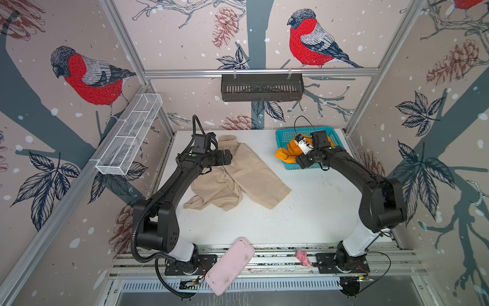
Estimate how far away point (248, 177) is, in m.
0.991
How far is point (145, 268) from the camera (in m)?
0.751
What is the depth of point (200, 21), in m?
0.802
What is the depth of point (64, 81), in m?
0.574
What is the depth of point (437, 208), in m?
0.662
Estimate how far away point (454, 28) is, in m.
0.596
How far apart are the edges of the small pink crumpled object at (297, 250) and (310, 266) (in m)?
0.070
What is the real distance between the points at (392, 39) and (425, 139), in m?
0.477
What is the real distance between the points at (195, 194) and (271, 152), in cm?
49.0
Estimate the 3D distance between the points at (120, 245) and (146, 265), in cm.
15.0
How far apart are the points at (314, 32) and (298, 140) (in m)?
0.493
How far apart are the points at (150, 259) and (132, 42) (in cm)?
89.0
